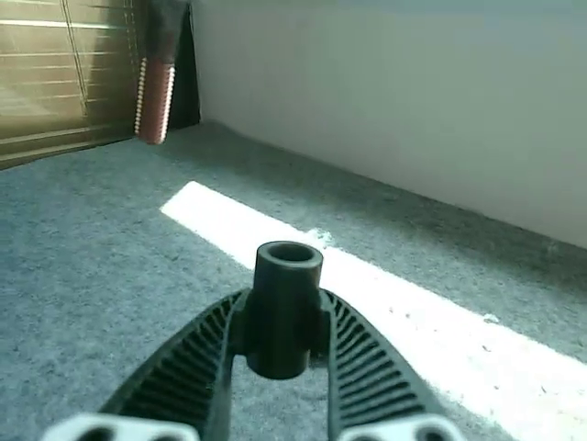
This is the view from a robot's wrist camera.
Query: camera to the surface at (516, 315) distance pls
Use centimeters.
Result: 33
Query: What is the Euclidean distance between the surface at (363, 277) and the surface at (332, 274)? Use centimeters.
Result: 3
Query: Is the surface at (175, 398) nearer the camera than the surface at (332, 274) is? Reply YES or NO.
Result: YES
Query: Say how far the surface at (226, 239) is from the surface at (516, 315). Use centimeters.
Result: 27
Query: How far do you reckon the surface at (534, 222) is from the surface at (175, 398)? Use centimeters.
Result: 46
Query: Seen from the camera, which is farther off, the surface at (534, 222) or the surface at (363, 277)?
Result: surface at (534, 222)
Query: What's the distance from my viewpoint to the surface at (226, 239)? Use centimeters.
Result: 42
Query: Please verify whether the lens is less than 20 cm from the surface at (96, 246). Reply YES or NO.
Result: NO
